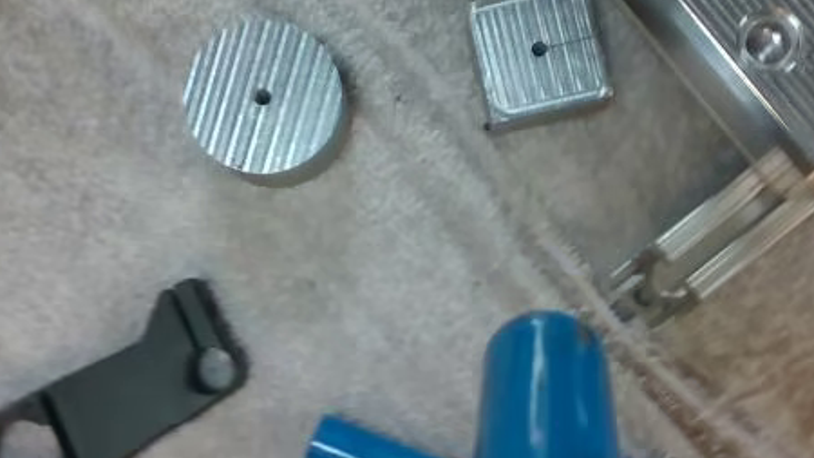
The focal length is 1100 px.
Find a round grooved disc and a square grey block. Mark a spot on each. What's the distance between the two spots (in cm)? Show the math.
Round grooved disc: pixel (265, 100), depth ≈ 34.6 cm
Square grey block: pixel (538, 46), depth ≈ 34.8 cm
Difference across the image ≈ 8.7 cm
Depth difference = 34.8 − 34.6 = 0.2 cm
Distance = √(difference across the image² + depth difference²) = √(8.7² + 0.2²) = 8.7 cm
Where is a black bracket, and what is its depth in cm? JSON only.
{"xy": [120, 402], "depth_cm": 34.9}
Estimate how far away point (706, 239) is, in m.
0.35
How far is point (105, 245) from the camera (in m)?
0.37
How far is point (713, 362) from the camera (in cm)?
36.8
